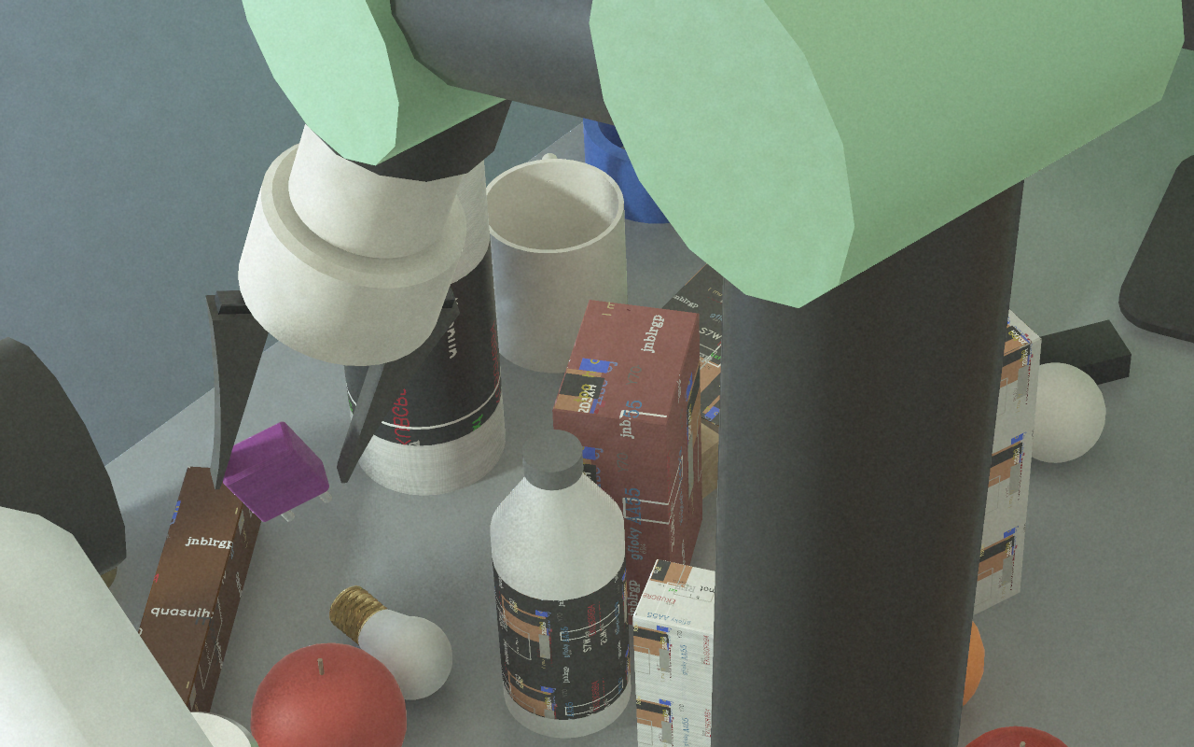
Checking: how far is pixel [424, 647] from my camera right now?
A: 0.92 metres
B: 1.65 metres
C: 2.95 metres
B
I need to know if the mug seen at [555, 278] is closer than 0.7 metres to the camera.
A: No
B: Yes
A
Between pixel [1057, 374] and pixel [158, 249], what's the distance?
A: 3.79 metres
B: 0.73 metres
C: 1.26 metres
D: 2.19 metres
B
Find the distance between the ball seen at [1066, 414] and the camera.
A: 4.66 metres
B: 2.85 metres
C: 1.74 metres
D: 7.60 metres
C
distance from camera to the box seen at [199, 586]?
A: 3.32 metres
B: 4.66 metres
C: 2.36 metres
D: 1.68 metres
D
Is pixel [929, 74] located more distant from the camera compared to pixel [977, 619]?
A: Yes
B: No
B
